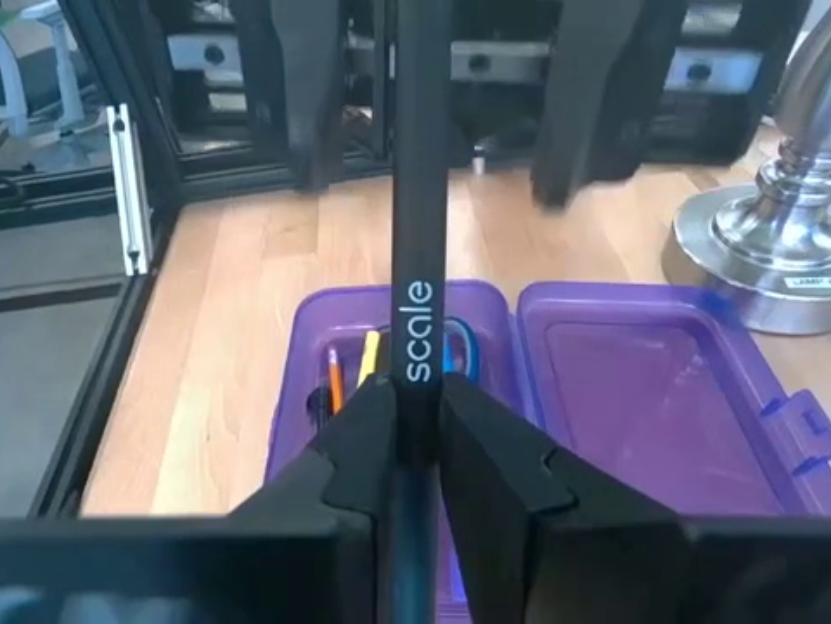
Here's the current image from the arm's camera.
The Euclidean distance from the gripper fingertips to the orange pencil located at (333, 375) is 26 cm.
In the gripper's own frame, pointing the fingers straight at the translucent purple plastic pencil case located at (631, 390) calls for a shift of 15 cm right and 11 cm down.
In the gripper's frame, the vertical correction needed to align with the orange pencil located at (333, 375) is 11 cm down.
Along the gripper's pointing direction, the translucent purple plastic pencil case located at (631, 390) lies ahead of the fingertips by 20 cm.
